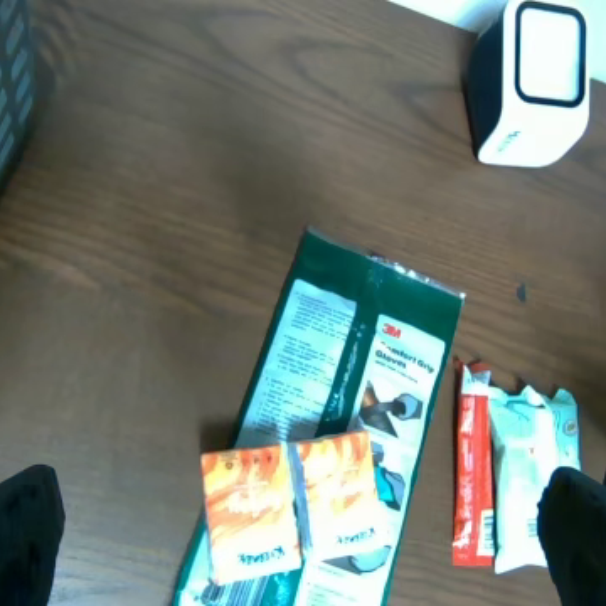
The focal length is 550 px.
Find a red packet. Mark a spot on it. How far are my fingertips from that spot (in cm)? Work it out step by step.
Where the fingertips would meet: at (292, 498), depth ≈ 9.5 cm
Red packet: at (473, 510), depth ≈ 39.8 cm
Ahead = object depth − fingertip depth = 39.8 − 9.5 = 30.3 cm
Right of the fingertips ≈ 12.9 cm
Down from the fingertips ≈ 11.7 cm
Distance = √(ahead² + right² + down²) = √(30.3² + 12.9² + 11.7²) = 34.9 cm
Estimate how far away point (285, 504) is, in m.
0.336
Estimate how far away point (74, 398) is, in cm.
36.0
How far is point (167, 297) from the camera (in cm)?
39.5
